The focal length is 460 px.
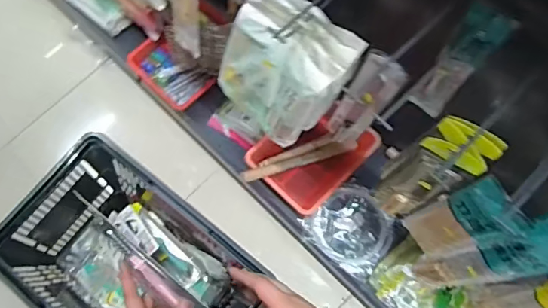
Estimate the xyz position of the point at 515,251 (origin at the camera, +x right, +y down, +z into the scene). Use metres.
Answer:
(0.407, 0.169, 0.863)

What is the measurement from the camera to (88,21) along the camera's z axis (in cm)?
167.6

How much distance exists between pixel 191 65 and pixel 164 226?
25.78 inches

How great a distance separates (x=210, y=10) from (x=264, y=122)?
605 mm

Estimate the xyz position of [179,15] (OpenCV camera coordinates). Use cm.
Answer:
(-23.0, -33.1, 110.2)

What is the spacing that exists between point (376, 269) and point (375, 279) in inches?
1.23

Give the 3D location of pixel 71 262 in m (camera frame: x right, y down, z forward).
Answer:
(-0.484, 0.258, 1.043)

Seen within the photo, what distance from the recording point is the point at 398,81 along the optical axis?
85.7 centimetres

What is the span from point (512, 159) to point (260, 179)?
76.5cm

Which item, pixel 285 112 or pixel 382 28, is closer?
pixel 285 112

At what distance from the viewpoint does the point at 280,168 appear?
147.6cm

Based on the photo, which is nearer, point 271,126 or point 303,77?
point 303,77

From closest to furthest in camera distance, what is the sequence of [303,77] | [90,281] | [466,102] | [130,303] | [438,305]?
[130,303], [303,77], [90,281], [438,305], [466,102]

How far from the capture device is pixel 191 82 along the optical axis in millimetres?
1552

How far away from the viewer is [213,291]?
990 millimetres

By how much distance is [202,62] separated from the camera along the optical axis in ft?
4.935

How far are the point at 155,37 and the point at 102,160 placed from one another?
2.056 feet

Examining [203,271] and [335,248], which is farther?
[335,248]

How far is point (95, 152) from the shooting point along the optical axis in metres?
0.972

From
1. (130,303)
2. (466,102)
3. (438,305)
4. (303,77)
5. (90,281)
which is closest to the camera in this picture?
(130,303)

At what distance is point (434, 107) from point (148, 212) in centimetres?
70.1

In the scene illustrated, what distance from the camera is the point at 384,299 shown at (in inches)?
54.69

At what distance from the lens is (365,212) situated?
1.481 meters
